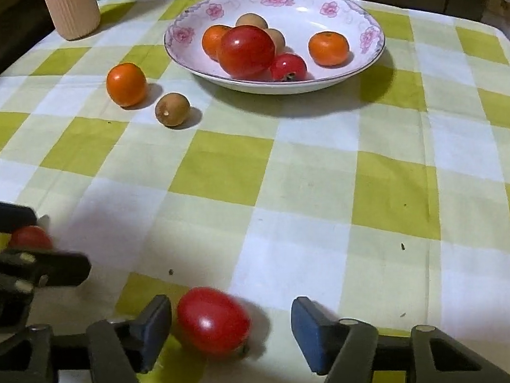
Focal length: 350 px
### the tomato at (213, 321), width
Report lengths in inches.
1.2 in

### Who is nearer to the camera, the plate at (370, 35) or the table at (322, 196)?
The table

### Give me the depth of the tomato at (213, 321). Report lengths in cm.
12.7 cm

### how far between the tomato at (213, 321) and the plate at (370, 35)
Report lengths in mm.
258 mm

